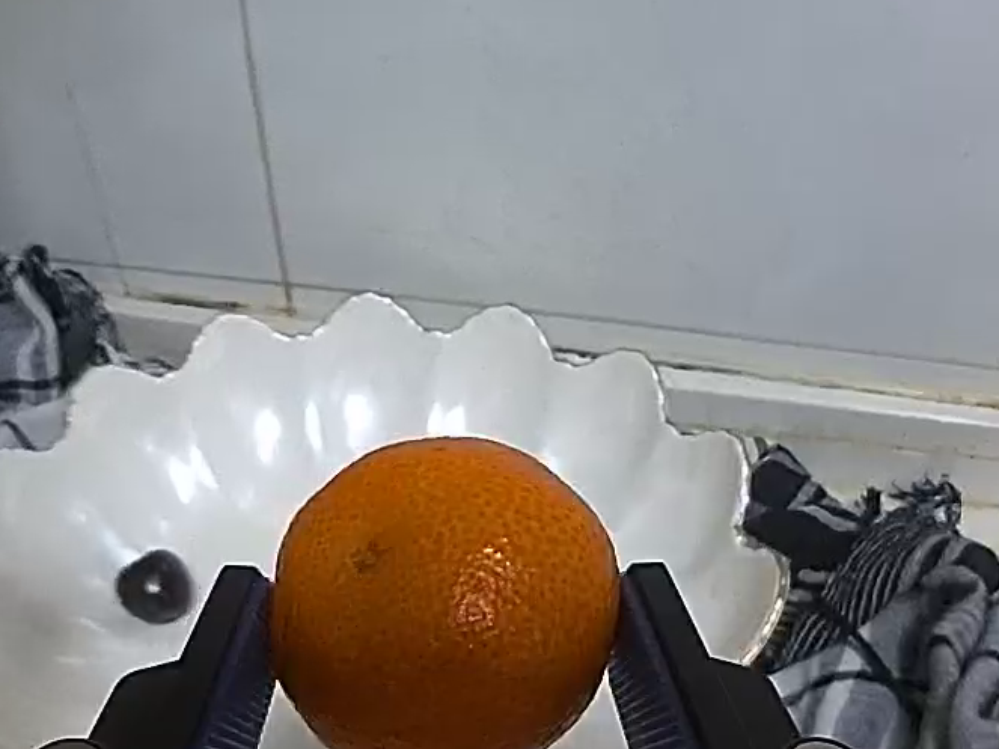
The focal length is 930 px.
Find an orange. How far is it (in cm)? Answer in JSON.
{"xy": [448, 588], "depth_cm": 10.4}
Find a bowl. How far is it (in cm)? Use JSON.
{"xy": [205, 458], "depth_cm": 38.2}
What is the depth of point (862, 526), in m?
0.335
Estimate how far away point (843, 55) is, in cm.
30.7
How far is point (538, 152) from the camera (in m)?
0.372
